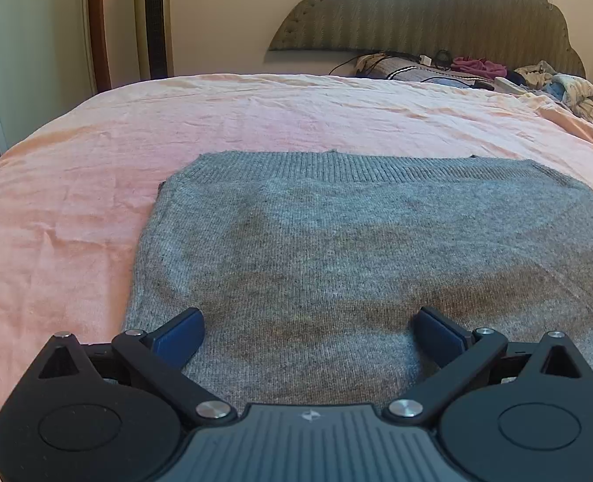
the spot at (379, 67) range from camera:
41.6 inches
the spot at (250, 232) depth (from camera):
7.0 inches
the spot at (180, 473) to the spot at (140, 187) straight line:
9.7 inches
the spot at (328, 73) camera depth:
50.3 inches
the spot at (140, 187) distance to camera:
9.7 inches
